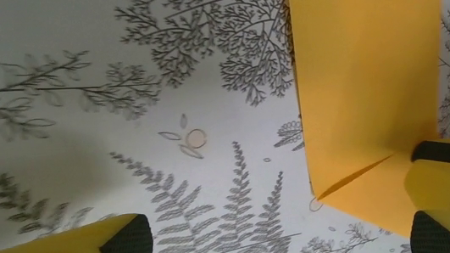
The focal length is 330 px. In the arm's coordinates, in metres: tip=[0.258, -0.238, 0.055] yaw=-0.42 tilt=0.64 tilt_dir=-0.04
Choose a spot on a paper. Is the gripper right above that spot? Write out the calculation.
Paper: at (366, 28)
Going straight down, the gripper lands at: (217, 175)
Offset right in the image ≈ 0.074 m
Offset up in the image ≈ 0.054 m
Image right, in the arm's axes = (cos(yaw), sin(yaw)) = (cos(-0.42), sin(-0.42)) = (0.913, -0.408)
Image up, in the arm's axes = (-sin(yaw), cos(yaw)) = (0.408, 0.913)
Move = offset right · image right + offset up · image up = 0.074 · (0.913, -0.408) + 0.054 · (0.408, 0.913) = (0.090, 0.019) m
Goal = tip + move = (0.258, -0.238) + (0.090, 0.019) = (0.348, -0.219) m
Length of the move = √(0.090² + 0.019²) = 0.092 m
Lined up (within 0.02 m)? 0.092 ≥ 0.02, so no
